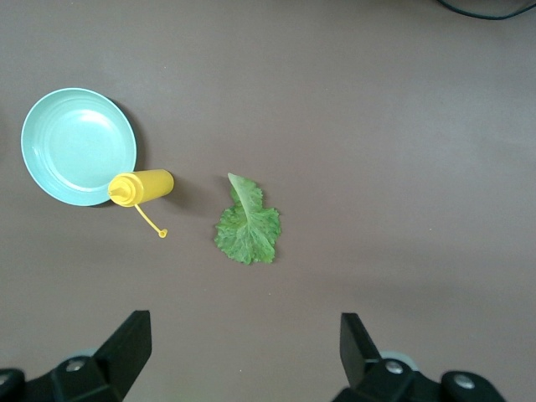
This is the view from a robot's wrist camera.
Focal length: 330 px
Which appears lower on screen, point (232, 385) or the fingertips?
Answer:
point (232, 385)
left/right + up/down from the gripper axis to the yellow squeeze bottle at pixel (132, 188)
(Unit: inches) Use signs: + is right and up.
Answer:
(-6.7, 1.8)
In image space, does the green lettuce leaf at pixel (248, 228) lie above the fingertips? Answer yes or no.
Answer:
yes
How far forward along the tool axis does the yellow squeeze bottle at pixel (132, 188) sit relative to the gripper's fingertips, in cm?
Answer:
27.8
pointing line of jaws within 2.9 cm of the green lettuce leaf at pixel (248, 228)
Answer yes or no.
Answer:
no
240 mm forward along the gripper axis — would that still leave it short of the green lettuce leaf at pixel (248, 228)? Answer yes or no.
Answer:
yes
